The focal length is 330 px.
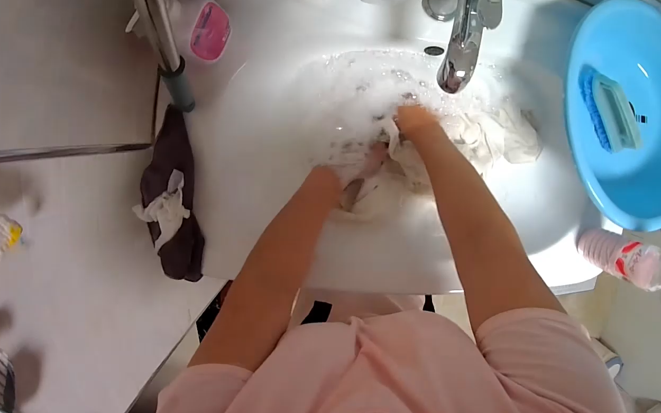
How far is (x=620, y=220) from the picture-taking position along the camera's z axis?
31.2 cm

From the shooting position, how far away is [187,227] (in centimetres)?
43.6

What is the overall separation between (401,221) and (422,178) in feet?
0.25

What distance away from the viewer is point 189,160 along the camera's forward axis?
1.392 ft

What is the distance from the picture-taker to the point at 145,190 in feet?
1.41

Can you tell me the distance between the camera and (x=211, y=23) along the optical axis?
0.32 meters

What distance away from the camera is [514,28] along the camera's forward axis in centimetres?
38.0

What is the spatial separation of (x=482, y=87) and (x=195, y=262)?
1.703ft

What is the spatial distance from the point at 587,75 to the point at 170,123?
0.65m

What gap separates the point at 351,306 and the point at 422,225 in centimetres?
21.4

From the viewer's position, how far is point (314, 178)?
0.45m

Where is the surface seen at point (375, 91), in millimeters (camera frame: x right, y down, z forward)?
(67, -174, 467)

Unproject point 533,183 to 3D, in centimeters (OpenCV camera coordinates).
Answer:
(36.6, -3.4, 50.2)

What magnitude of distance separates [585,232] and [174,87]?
0.66 m

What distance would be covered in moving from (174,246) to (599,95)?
27.23 inches

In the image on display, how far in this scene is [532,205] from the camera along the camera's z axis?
510mm

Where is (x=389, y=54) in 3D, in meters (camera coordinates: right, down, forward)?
(0.086, -0.229, 0.447)

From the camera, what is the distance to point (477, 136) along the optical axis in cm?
49.6
